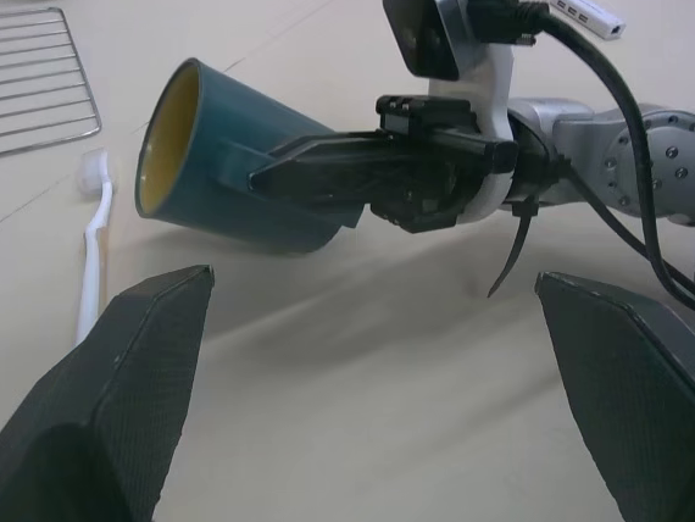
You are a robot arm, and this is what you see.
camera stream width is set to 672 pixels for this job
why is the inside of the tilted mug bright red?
it isn't red, the inside of the mug is yellow.
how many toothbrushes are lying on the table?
there's one toothbrush, over on the left.
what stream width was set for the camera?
672 pixels
Need depth of point 273,272 from the camera. Tell me briefly.
About 293 millimeters.
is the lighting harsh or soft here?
fairly soft, with blurry shadows
How much distance separates the camera from the toothbrush near 93,254? Tell me briefly.
Somewhere near 287 millimeters.
